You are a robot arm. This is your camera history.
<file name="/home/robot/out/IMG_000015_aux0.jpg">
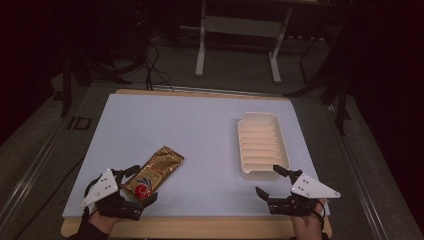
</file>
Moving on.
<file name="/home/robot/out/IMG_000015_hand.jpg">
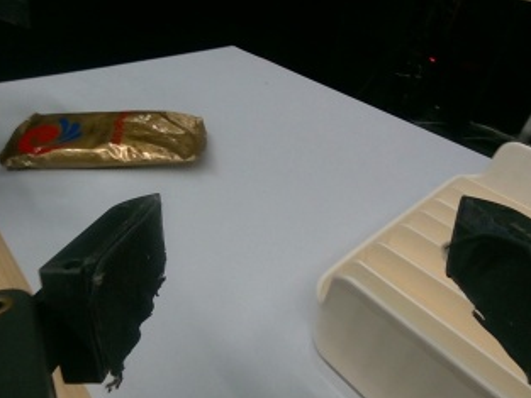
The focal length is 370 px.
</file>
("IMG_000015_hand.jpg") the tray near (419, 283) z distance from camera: 8.5 inches.
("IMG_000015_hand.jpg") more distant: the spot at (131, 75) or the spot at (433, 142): The spot at (131, 75).
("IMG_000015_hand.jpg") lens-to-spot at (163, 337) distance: 9.3 inches.
